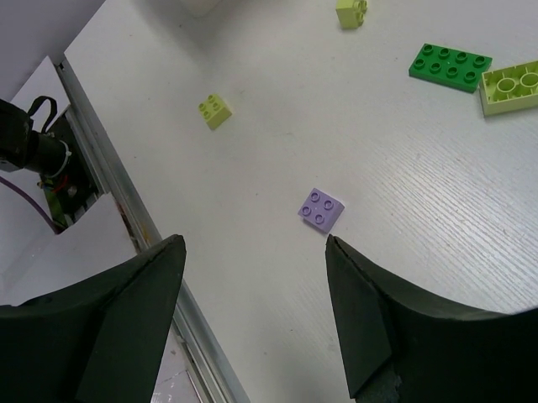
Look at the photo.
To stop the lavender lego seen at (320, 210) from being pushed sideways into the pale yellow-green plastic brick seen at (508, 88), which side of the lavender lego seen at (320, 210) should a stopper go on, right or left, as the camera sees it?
Right

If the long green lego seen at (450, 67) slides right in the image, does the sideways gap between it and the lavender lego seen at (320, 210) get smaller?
No

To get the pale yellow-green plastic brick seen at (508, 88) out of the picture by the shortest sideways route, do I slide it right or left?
Right

